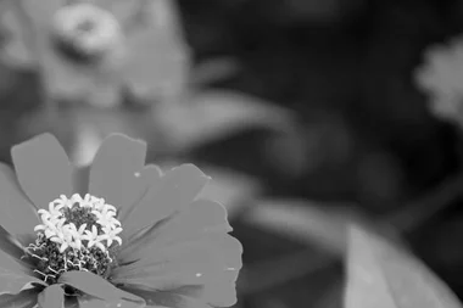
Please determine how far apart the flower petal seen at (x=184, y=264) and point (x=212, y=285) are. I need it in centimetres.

0.6 cm

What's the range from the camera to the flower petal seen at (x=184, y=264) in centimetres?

21.2 cm

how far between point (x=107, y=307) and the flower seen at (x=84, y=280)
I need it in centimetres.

0.8 cm

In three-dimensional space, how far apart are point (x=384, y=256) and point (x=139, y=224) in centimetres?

5.6 cm

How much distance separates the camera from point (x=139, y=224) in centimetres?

22.8 cm

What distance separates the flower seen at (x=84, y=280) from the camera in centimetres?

20.8 cm

